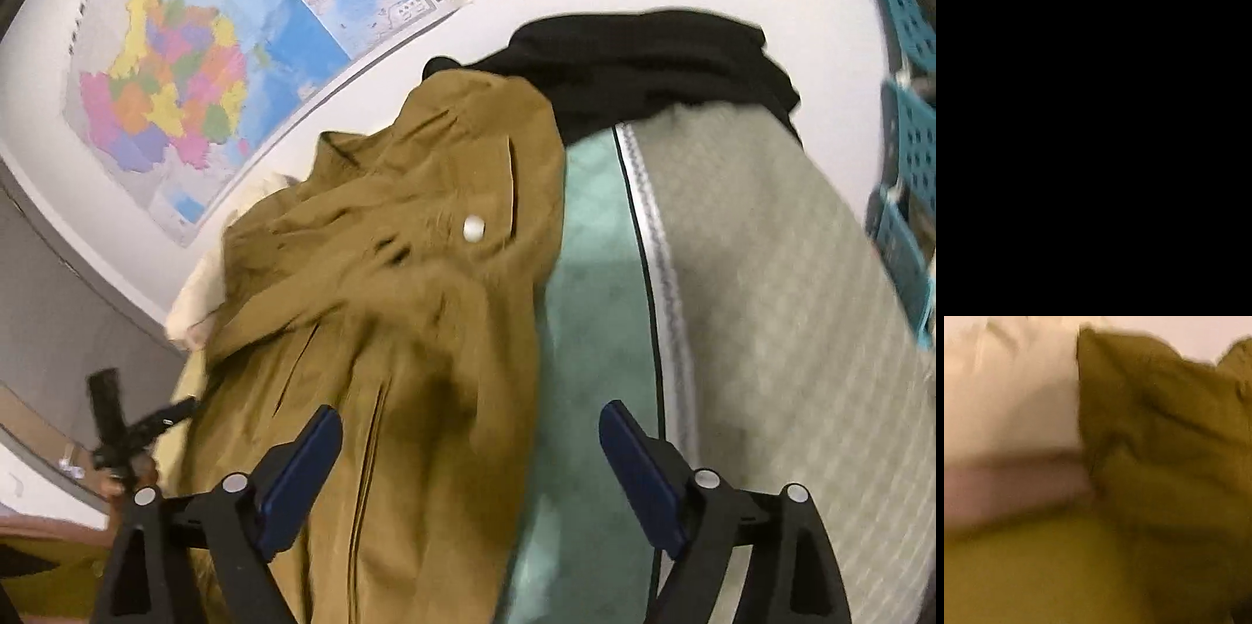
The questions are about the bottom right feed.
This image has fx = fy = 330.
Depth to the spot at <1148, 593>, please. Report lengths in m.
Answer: Its depth is about 0.185 metres.
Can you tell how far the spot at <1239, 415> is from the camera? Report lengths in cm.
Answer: Estimated at 24.6 centimetres.
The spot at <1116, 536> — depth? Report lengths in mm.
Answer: The depth is 230 millimetres.
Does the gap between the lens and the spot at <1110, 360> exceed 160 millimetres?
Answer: Yes.
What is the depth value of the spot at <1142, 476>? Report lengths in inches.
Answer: I'd estimate 8.4 inches.
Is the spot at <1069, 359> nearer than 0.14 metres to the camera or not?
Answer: No.
